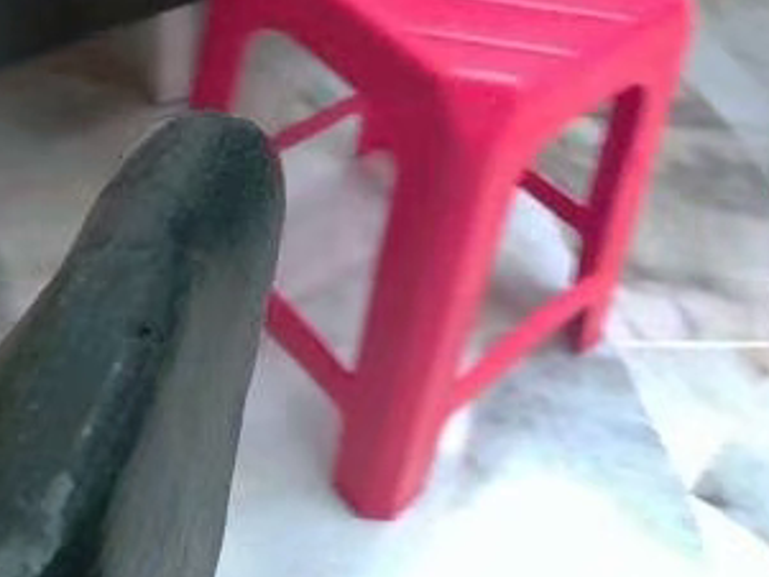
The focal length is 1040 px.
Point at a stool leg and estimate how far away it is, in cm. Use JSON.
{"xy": [445, 215], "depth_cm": 68.0}
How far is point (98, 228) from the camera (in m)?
0.079
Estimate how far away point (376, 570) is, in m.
0.858
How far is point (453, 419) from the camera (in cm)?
97.6
